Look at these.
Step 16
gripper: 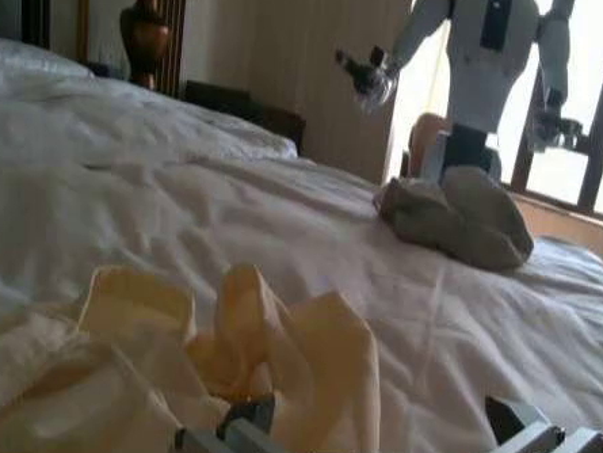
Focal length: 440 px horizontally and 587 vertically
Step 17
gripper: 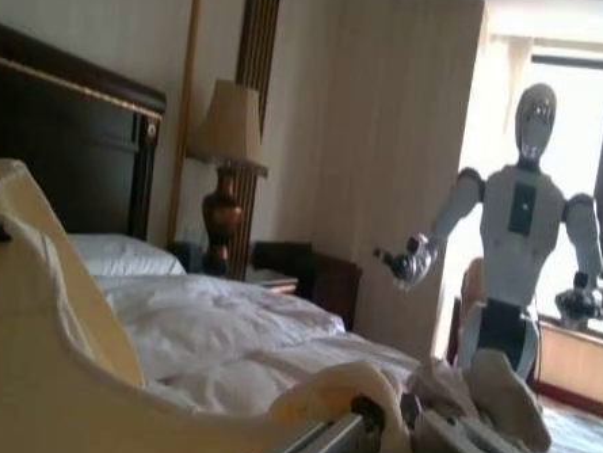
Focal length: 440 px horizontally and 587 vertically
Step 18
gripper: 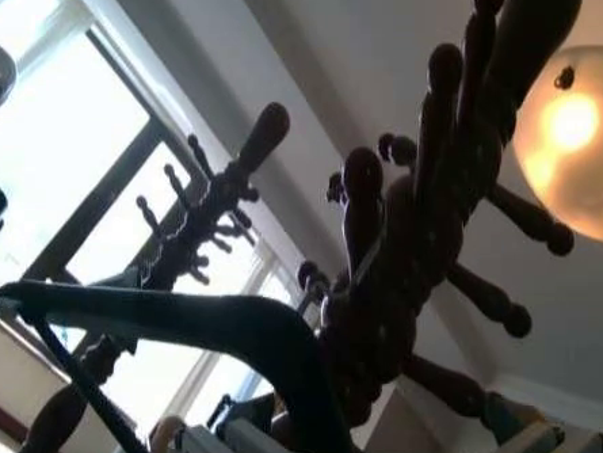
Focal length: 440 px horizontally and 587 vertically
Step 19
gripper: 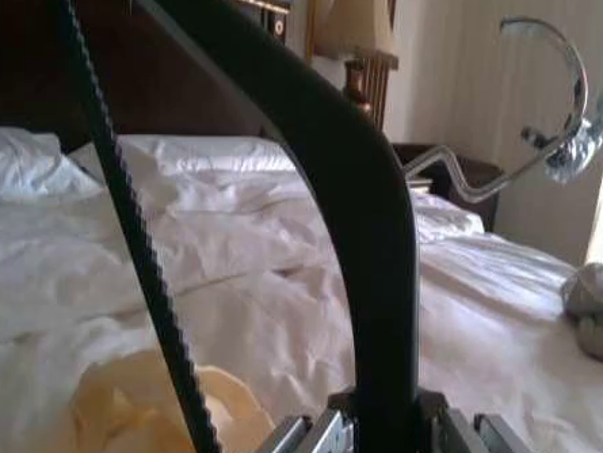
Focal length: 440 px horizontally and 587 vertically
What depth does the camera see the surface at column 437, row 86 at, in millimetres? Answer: 3174 millimeters
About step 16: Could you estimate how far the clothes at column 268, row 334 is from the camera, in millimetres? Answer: 344 millimeters
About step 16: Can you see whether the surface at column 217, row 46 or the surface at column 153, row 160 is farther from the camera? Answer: the surface at column 217, row 46
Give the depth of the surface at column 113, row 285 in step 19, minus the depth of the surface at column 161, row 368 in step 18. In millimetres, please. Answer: -3709 millimeters
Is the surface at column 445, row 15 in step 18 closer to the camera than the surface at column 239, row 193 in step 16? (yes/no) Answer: no
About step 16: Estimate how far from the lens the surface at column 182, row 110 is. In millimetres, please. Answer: 1354 millimeters
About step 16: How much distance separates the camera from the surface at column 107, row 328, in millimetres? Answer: 348 millimeters
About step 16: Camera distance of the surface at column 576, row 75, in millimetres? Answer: 3573 millimeters
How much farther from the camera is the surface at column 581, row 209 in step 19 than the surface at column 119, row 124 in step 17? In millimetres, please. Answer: 641 millimeters
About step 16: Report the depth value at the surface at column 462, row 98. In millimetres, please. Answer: 1508 millimeters
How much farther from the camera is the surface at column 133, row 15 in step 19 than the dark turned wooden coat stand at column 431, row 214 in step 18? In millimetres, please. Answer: 1242 millimeters
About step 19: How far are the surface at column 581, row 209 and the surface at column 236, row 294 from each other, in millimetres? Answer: 2755 millimeters
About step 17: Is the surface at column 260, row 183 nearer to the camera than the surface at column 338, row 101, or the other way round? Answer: the surface at column 260, row 183
